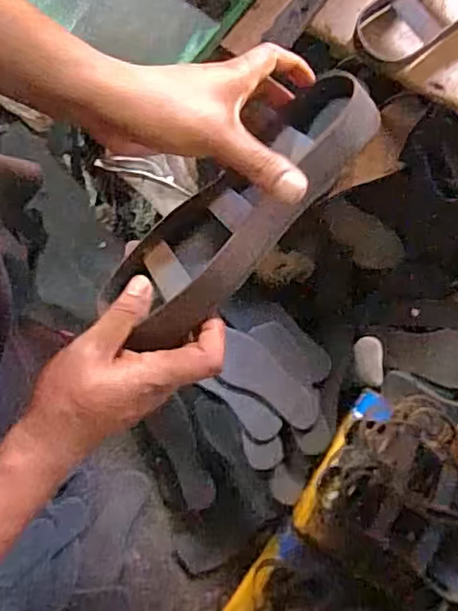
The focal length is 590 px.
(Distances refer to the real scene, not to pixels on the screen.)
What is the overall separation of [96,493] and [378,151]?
85.4 centimetres

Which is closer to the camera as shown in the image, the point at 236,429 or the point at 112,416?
the point at 112,416

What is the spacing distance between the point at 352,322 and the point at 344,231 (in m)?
0.171

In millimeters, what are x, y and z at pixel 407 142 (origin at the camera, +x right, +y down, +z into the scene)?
(297, -272, 936)

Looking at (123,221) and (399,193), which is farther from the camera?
(123,221)

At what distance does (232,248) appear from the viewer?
0.393 metres

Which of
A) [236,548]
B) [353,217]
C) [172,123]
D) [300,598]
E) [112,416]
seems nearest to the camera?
[172,123]

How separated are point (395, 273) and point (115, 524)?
2.404 ft

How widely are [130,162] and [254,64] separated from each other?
0.726 metres

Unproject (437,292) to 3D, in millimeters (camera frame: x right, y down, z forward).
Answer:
(370, -28, 1040)

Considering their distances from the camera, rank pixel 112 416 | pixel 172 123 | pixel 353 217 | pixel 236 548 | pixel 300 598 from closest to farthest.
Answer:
1. pixel 172 123
2. pixel 112 416
3. pixel 300 598
4. pixel 353 217
5. pixel 236 548

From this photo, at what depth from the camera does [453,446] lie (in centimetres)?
88.9

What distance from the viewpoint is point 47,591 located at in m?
1.246

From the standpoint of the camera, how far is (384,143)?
95.3 centimetres

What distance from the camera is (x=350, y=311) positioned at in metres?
1.116

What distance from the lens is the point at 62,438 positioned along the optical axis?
0.393 metres

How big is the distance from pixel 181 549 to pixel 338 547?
394mm

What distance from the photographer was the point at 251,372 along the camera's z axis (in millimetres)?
1155

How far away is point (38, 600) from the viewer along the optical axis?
1.245 meters

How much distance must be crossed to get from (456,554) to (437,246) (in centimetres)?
46.7

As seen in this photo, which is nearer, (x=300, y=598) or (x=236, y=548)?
(x=300, y=598)

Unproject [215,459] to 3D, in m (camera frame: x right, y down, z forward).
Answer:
(-0.023, 0.289, 1.220)

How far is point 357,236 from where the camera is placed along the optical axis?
1076 mm
